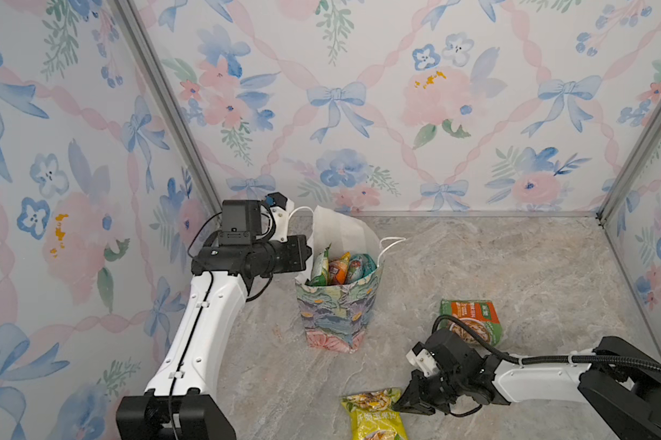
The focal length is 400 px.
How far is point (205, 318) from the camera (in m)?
0.49
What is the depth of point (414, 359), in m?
0.85
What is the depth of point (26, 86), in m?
0.59
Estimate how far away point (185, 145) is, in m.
1.04
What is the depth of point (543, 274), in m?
1.09
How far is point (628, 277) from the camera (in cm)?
114.5
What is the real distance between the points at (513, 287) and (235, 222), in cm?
73.4
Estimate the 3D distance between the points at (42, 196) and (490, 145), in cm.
95.4
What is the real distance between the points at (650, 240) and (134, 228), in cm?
125.2
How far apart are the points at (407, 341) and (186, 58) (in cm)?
82.2
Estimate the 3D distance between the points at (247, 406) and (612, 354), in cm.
71.5
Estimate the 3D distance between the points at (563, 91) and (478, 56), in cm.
23.4
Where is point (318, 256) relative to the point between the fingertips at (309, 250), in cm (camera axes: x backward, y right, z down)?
-5.6, 0.8, 1.3
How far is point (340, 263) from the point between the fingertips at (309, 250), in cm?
9.6
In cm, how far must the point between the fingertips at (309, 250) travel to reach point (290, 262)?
10.5
